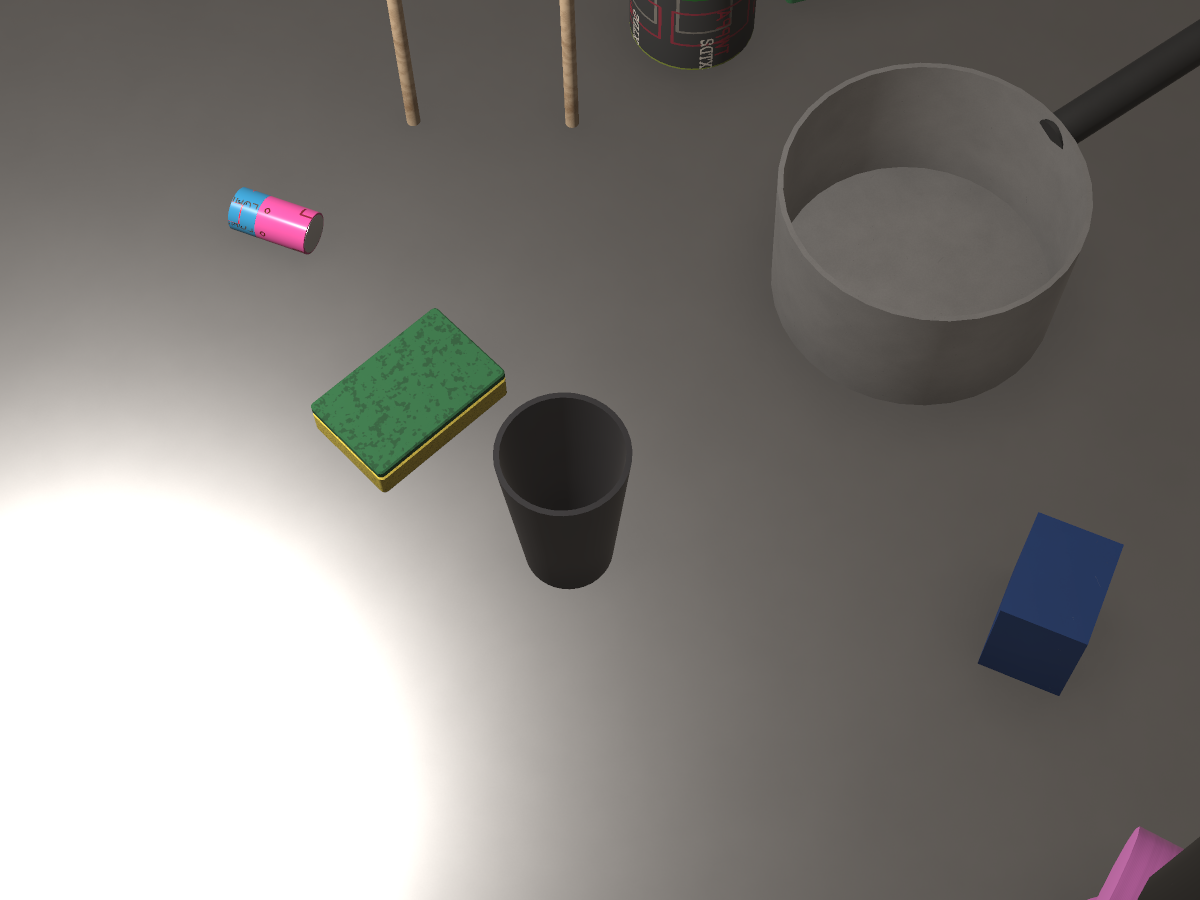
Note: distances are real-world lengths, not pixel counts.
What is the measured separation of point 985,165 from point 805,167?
11.2 cm

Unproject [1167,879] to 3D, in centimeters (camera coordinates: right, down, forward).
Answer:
(21.8, 16.5, 74.2)

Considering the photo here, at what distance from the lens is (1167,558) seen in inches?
41.26

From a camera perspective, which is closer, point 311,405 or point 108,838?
point 108,838

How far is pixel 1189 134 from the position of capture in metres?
1.179

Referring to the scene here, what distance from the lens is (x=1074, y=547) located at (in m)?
0.973

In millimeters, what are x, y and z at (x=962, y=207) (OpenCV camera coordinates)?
(216, -144, 1151)

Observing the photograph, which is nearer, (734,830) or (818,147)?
(734,830)

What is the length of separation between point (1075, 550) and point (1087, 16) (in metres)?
0.415

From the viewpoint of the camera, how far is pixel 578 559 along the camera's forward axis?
3.286ft

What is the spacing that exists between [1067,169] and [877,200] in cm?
12.4

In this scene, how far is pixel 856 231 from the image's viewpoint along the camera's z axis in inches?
45.05

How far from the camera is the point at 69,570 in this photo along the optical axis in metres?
1.054

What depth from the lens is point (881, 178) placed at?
3.812ft

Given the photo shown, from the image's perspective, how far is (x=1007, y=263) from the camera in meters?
1.132

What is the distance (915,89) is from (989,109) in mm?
44

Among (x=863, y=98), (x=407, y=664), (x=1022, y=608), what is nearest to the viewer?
(x=1022, y=608)
